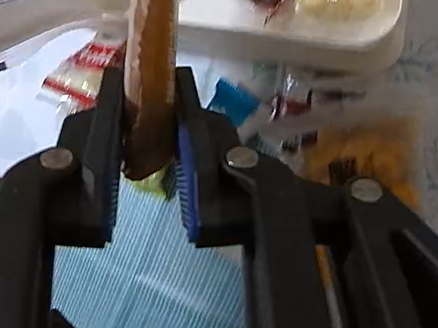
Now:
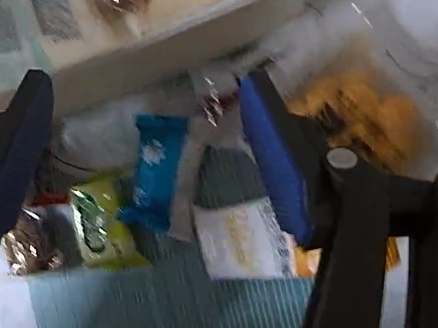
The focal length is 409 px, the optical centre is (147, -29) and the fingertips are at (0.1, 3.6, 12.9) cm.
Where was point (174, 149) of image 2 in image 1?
[235, 121]
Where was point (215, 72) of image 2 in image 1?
[296, 79]
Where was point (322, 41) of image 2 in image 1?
[387, 103]
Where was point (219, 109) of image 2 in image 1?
[284, 109]
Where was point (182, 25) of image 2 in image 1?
[284, 35]
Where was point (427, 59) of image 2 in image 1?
out of view
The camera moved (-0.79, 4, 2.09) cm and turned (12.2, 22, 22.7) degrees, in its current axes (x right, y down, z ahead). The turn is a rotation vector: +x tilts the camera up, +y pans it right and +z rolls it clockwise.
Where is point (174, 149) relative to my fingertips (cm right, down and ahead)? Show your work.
Match in image 1: (235, 121)
Lens distortion: too large to triangulate
Estimated depth: about 23.5 cm
Right of the camera: about 1.7 cm
Down from the camera: about 11.0 cm
From the fingertips = (right, down, depth) - fingertips = (1.7, 11.0, 23.5) - (0.1, 3.6, 12.9) = (1.6, 7.4, 10.6) cm
Between the fingers? no
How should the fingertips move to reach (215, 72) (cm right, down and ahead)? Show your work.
Match in image 1: (296, 79)
Lens distortion: significant, but it mostly cancels in the depth
With the camera's turn undone = (296, 79) rotated by (-12.2, -22, -22.7) degrees = (187, 128)
Parallax in y = 128 - 72 = 56 px
Pixels from centre = 128 - (-29) = 157 px
Depth = (focal length * move down - pixels from centre * move ahead) / parallax = (409 * 4 - 157 * 2.09) / 56 = (1636 - 328.13) / 56 = 1307.87 / 56 = 23.4 cm
Right of the camera: about 4.0 cm
Down from the camera: about 6.0 cm
From the fingertips = (right, down, depth) - fingertips = (4.0, 6.0, 23.4) - (0.1, 3.6, 12.9) = (3.9, 2.4, 10.5) cm
Between the fingers? no
